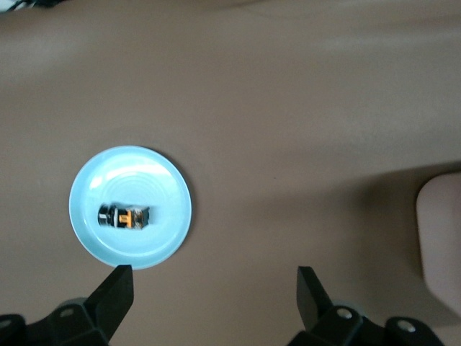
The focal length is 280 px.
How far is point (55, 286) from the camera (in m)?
0.45
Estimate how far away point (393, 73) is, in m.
0.42
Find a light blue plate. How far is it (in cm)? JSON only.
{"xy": [133, 176], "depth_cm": 42.7}
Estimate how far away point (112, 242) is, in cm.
43.5
